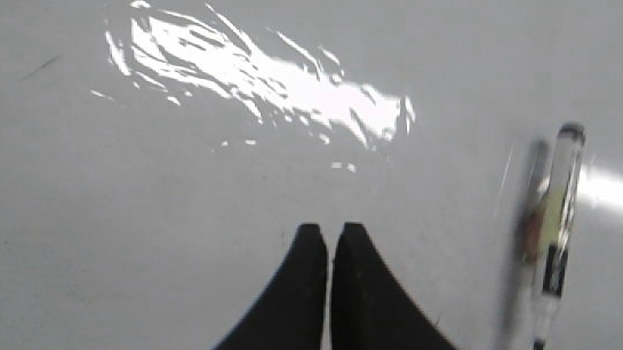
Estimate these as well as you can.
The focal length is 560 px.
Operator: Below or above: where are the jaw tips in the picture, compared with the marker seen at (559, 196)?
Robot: In the picture, the jaw tips are below the marker seen at (559, 196).
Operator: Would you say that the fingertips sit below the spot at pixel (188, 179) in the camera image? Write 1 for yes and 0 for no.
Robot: 1.
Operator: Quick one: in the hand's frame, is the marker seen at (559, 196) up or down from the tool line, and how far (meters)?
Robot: Shift 0.088 m down.
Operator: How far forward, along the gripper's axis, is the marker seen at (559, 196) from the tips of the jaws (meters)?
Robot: Close to 0.182 m.
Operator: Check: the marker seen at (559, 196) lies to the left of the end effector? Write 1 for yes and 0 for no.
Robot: 0
